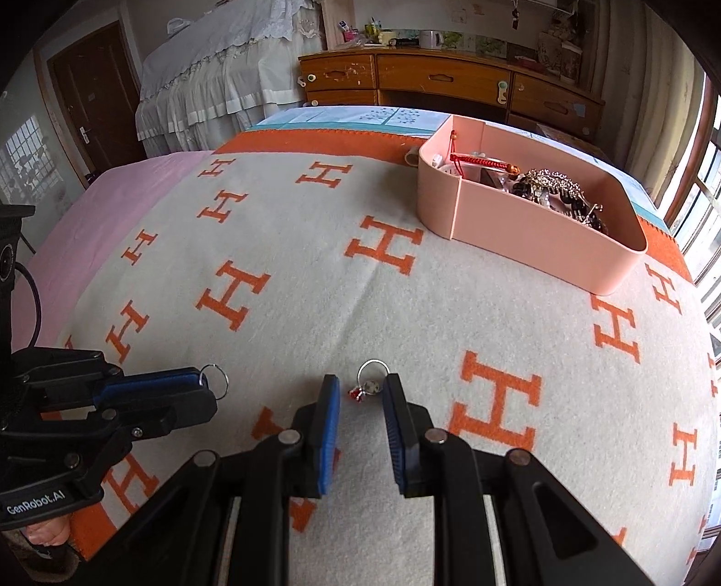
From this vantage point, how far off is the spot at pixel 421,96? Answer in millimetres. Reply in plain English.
The spot at pixel 421,96 lies at roughly 881 mm from the camera.
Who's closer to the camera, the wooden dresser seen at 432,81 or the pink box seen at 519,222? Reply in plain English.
Of the wooden dresser seen at 432,81 and the pink box seen at 519,222, the lower depth value goes to the pink box.
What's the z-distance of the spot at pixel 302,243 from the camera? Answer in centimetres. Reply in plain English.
The spot at pixel 302,243 lies at roughly 19.6 cm from the camera.
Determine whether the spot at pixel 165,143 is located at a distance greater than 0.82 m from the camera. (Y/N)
Y
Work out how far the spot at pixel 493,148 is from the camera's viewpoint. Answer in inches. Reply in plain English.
Relative to the camera, the spot at pixel 493,148 sits at a depth of 8.9 in.
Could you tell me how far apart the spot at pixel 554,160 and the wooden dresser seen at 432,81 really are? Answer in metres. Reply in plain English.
The real-world distance between the spot at pixel 554,160 and the wooden dresser seen at 432,81 is approximately 0.878 m.
